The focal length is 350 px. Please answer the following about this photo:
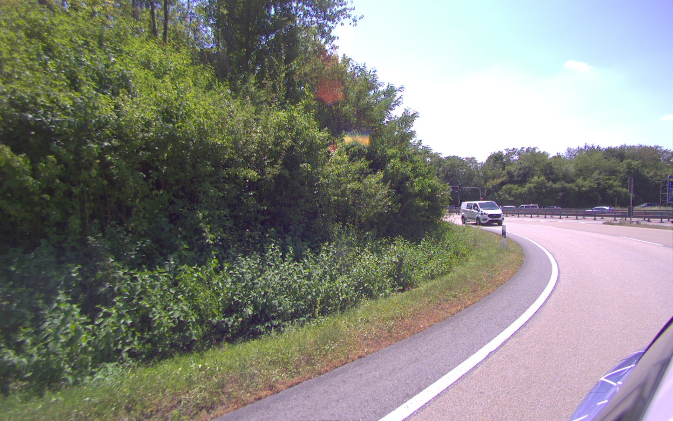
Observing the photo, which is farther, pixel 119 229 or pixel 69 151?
pixel 119 229

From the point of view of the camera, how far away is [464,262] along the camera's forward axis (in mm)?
11145

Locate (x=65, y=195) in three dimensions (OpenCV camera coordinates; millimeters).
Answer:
(-4090, -162, 5329)

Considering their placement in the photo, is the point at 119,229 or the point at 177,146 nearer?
the point at 119,229

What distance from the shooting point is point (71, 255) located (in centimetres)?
500

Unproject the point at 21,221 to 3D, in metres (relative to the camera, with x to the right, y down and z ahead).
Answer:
(-4.41, 0.21, 4.93)

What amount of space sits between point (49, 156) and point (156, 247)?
1.97 m

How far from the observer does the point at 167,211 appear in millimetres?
6451

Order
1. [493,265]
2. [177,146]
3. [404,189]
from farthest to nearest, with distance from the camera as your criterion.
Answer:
[404,189] > [493,265] > [177,146]

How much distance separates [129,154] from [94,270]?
7.14 ft

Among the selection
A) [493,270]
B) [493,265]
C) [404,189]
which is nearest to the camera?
[493,270]

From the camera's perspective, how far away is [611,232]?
18288mm

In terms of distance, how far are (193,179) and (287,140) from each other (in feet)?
6.79

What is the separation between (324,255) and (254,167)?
7.88 feet

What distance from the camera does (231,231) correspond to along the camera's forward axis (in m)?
7.14

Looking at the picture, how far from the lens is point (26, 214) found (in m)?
4.75

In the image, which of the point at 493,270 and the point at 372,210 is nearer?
the point at 493,270

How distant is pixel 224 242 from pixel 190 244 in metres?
0.68

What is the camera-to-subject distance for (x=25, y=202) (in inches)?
188

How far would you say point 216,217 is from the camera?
650 cm

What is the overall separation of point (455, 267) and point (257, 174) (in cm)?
651

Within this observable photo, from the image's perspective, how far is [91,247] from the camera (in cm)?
465

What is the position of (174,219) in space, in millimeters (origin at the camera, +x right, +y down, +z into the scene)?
(-2969, 243, 6539)
